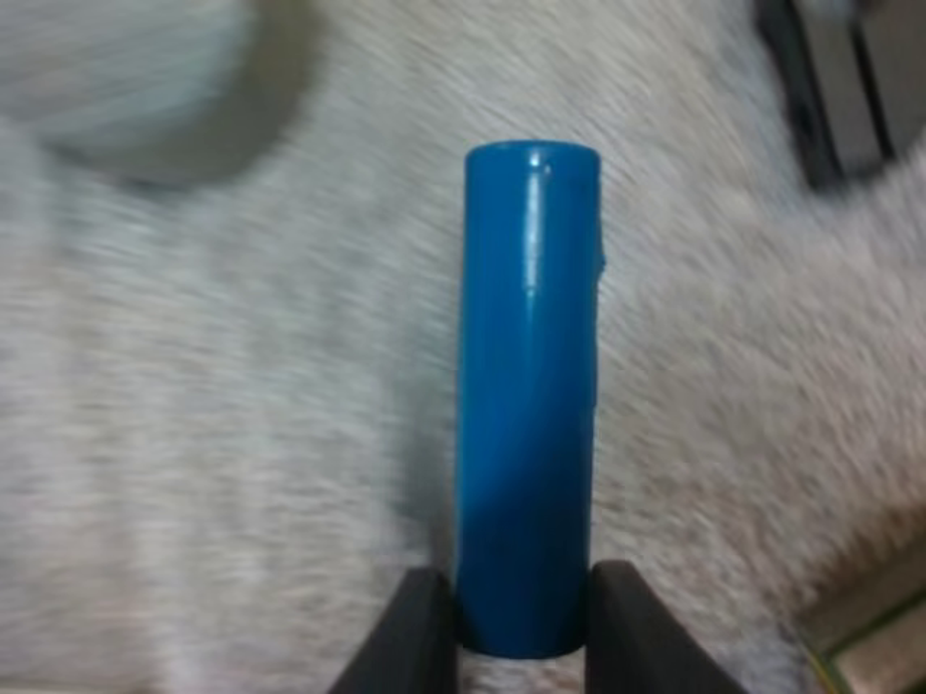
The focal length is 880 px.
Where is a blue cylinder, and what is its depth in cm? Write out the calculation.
Position in the image: (536, 260)
Endpoints: (517, 658), (537, 143)
Apparent size = sqrt((537 - 517)^2 + (658 - 143)^2) = 515 px
Actual size ≈ 5.5 cm
Distance from the camera = focal length * actual size / apparent size = 880 * 5.5 / 515 = 9.4 cm
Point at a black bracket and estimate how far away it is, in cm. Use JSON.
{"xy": [854, 73], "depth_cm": 13.4}
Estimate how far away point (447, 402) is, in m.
0.153
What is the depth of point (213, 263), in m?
0.157
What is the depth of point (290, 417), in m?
0.156
